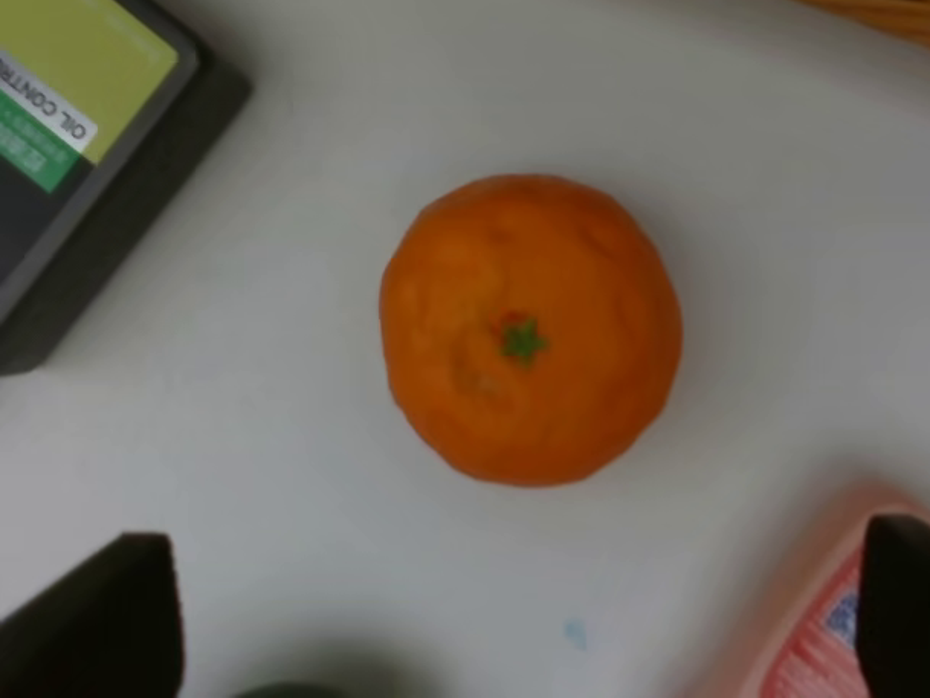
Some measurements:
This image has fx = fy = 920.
1. Should a person facing the camera turn right to look at the pump bottle seen at (77, 135)?
yes
2. If this photo were flipped vertically, which side of the orange seen at (530, 330) would the pump bottle seen at (77, 135) appear on, left or right?
left
